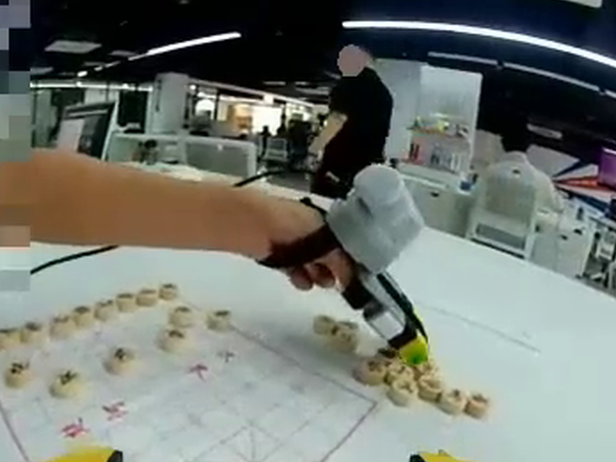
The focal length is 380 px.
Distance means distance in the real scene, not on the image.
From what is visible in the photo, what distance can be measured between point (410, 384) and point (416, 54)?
5.415 meters

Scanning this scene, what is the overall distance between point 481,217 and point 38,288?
2660mm

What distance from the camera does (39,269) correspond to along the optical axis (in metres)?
0.439

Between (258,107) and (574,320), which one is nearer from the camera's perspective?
(574,320)

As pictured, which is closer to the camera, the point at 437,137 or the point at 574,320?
the point at 574,320

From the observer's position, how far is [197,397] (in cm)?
27.0

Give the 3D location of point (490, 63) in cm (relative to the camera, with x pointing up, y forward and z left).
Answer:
(242.5, 446.8, -260.7)

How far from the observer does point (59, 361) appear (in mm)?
268

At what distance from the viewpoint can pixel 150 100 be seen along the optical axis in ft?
16.685

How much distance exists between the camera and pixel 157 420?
23.5 centimetres

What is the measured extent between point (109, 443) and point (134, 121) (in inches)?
228.88

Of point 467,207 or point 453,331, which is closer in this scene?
point 453,331

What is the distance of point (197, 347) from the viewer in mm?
340

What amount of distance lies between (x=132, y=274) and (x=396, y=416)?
38.5cm

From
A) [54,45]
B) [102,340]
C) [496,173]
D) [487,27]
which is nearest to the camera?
[102,340]

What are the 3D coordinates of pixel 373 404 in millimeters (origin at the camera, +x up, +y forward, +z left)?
(-148, 298, -60)

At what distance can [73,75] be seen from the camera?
4.846m

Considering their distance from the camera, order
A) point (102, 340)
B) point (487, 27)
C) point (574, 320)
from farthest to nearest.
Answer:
point (487, 27)
point (574, 320)
point (102, 340)

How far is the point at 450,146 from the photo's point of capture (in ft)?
12.510

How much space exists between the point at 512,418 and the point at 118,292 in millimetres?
471

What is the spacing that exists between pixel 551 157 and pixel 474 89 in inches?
67.96

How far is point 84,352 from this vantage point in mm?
288

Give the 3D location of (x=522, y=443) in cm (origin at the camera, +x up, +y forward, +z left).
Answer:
(-18.1, 25.9, -20.3)
